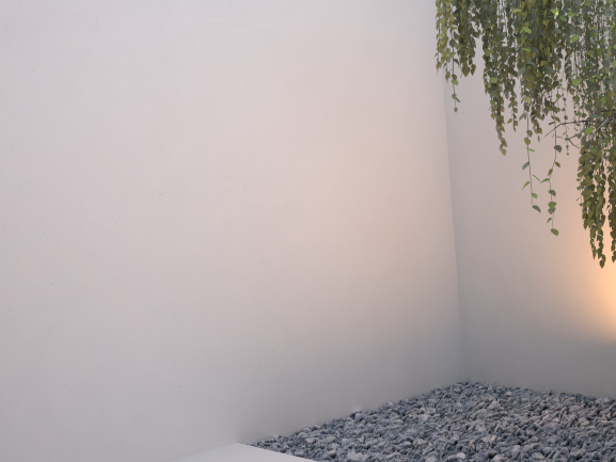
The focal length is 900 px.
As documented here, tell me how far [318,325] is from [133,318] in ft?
3.10

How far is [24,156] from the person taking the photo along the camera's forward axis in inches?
161

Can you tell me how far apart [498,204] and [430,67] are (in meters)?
0.92

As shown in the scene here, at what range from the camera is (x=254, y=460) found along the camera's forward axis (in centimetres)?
418

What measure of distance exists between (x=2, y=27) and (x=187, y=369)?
1633mm

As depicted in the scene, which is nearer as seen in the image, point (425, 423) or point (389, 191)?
point (425, 423)

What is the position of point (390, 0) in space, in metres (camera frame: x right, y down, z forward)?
(0.44, -1.29, 5.13)

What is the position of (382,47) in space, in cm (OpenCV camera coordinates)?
(40, -102, 509)

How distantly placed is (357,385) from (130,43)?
6.70 ft

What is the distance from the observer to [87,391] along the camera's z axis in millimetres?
4197

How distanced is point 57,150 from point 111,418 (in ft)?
3.81

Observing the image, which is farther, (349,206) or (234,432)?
(349,206)

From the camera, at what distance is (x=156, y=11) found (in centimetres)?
440

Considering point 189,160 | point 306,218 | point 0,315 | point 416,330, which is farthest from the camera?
point 416,330

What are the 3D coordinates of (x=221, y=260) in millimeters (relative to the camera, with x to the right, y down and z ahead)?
(-379, 143, 4541)

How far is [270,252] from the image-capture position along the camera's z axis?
468 centimetres

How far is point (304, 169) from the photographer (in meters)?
4.80

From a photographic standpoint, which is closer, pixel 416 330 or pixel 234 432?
pixel 234 432

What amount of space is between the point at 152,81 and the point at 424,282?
184 centimetres

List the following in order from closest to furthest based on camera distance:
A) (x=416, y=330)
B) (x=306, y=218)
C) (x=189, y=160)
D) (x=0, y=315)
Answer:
(x=0, y=315) < (x=189, y=160) < (x=306, y=218) < (x=416, y=330)

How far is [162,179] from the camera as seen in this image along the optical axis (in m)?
4.40

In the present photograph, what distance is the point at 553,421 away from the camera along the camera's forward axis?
412 centimetres

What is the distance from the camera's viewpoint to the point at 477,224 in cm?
516
